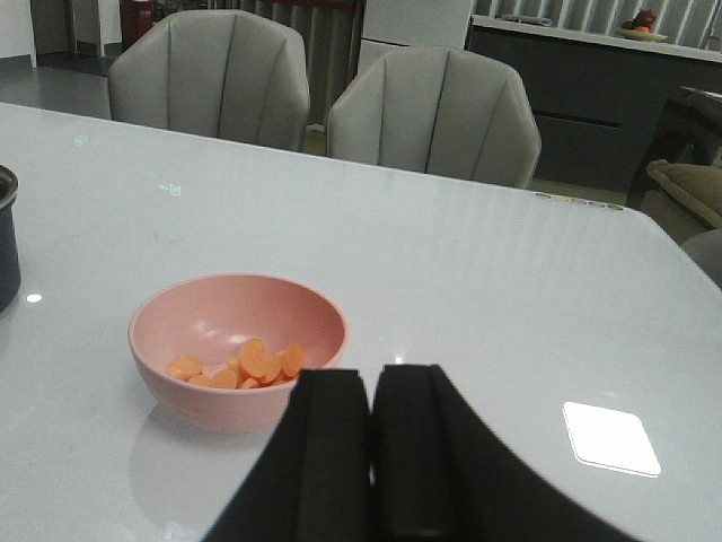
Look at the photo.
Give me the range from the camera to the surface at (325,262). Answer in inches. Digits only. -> 22.9
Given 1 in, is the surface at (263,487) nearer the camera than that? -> No
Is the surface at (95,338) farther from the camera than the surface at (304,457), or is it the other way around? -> surface at (95,338)
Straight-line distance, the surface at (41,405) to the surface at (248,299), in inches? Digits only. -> 5.8
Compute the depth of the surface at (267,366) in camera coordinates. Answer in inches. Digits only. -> 15.1
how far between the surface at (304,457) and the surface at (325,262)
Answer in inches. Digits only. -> 19.7
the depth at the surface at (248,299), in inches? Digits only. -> 16.4
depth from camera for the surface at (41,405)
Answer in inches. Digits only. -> 13.7
